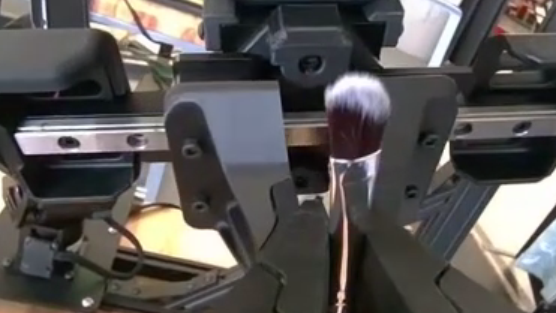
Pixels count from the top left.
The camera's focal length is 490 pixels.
### Depth comparison between the spot at (490,159) and the spot at (367,26): which is farther?
the spot at (490,159)

### What is the distance between the spot at (93,267) and the spot at (397,138), measured point to point in mm?
432 millimetres

### What depth would a depth sensor at the camera report for the spot at (529,270) in mm?
2325 millimetres

### Estimate the true distance between the spot at (529,270) and the spot at (227,304). Report lengths in mm.
2630 millimetres

### Can you tell if the spot at (93,267) is closer to the camera than the spot at (227,304)? Return a boolean.
false

